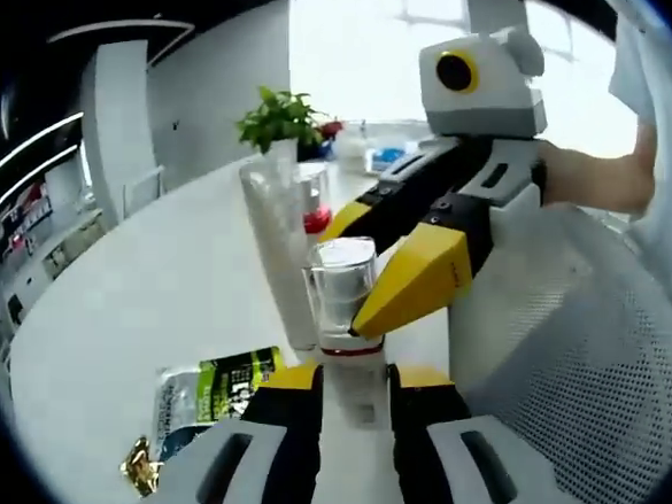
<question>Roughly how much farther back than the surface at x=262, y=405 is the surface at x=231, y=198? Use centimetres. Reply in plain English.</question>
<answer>That's about 63.4 centimetres.</answer>
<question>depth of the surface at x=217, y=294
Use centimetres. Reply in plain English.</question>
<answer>Roughly 31.6 centimetres.</answer>
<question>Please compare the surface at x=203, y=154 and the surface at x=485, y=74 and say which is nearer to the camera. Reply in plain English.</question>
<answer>The surface at x=485, y=74 sits closer.</answer>
